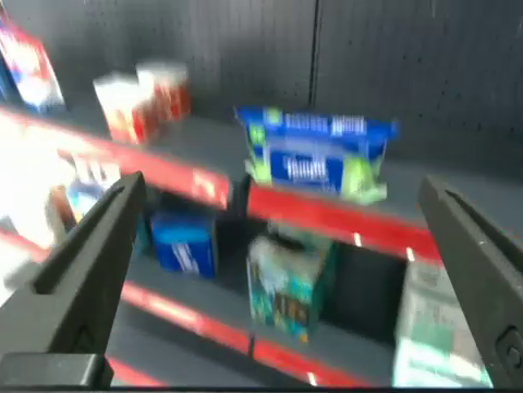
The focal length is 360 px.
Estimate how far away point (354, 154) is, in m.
0.430
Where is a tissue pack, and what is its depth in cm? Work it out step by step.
Pixel: (315, 152)
Opposite edges: (249, 141), (380, 163)
Apparent span = √((380 - 249)² + (163 - 141)²) = 133 px
Real span ≈ 16.6 cm
Distance from the camera = focal length · real span / apparent span = 360 · 16.6 / 133 = 44.9 cm
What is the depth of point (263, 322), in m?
0.754
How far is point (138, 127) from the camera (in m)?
0.560
